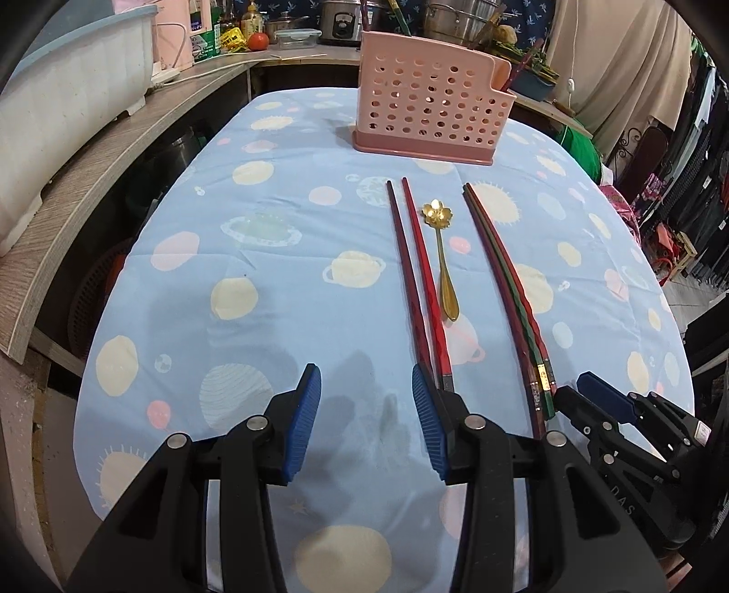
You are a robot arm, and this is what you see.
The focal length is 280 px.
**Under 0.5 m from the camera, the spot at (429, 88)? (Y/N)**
Y

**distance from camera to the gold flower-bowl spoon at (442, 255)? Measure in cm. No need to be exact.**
22 cm

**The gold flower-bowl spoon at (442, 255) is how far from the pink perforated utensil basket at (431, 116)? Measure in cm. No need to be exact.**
17 cm

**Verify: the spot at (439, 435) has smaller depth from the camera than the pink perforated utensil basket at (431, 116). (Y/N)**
Y

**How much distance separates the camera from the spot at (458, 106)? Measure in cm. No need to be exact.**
25 cm

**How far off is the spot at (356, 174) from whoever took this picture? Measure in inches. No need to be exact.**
11 in

